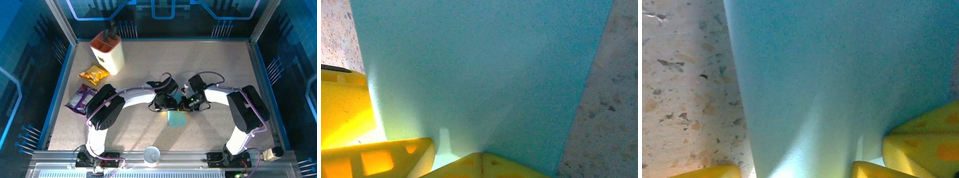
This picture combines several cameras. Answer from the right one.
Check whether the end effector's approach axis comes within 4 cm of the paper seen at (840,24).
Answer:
No
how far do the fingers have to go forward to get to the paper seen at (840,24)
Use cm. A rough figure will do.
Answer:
1 cm
